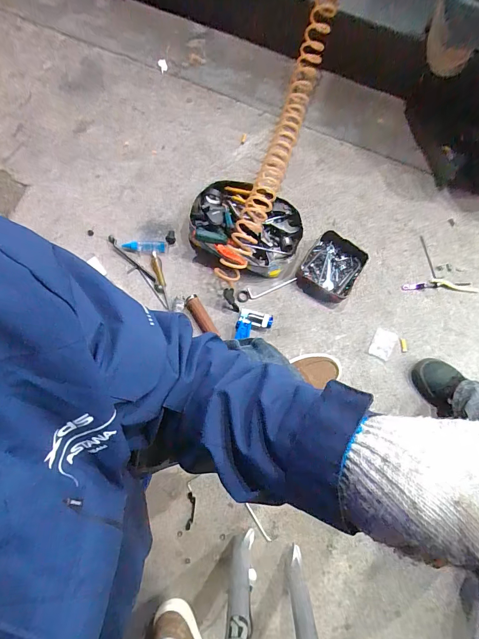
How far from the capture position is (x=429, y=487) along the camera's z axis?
0.158m

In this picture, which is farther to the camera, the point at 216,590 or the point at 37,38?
the point at 37,38

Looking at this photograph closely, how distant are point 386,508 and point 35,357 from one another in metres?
0.210

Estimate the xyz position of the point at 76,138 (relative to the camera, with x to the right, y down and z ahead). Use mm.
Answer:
(-493, -548, 1016)

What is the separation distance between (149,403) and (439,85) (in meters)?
1.122

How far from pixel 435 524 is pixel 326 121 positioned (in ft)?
3.593

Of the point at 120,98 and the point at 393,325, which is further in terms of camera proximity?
the point at 120,98

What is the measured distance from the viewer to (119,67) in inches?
41.59

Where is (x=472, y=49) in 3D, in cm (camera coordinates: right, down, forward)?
(54.8, -63.5, 78.8)

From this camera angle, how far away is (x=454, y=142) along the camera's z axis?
95.2 cm

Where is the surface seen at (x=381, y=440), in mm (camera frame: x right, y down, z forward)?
(77, 66, 182)

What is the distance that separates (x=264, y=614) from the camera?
2.651ft

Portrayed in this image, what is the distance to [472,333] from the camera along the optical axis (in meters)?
0.917

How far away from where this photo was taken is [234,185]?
0.935 meters

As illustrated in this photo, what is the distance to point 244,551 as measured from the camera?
0.756 metres

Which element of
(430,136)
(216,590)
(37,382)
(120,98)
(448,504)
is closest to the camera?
(448,504)

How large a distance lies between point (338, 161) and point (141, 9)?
723 millimetres

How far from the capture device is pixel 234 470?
247mm

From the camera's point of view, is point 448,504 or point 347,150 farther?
point 347,150

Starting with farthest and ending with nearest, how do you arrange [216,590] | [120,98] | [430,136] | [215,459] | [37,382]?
[120,98], [430,136], [216,590], [215,459], [37,382]

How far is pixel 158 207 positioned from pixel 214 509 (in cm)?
84.6

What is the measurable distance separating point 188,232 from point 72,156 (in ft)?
1.477

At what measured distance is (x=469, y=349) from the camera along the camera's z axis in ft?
2.984
